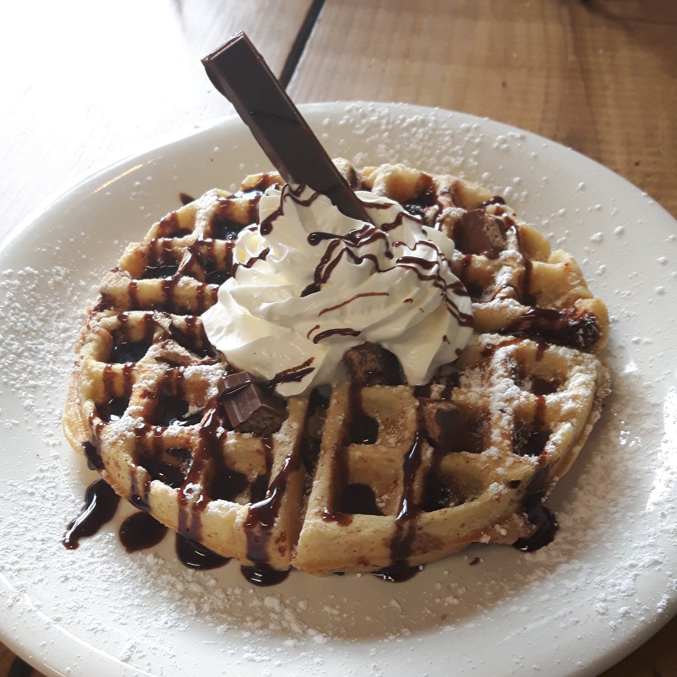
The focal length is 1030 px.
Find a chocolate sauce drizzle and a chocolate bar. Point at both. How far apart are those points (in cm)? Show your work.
Chocolate sauce drizzle: pixel (92, 513), depth ≈ 34.0 cm
Chocolate bar: pixel (277, 123), depth ≈ 32.5 cm
Offset in the image plane ≈ 14.0 cm
Depth offset = 34.0 − 32.5 = 1.5 cm
Straight-line distance = √(offset in the image plane² + depth offset²) = √(14.0² + 1.5²) = 14.1 cm
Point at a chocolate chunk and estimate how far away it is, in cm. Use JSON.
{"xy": [251, 405], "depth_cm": 31.8}
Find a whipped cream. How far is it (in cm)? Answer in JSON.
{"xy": [336, 291], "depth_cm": 32.7}
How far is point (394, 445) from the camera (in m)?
0.323
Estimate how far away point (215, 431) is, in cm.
32.6
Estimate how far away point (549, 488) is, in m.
0.328
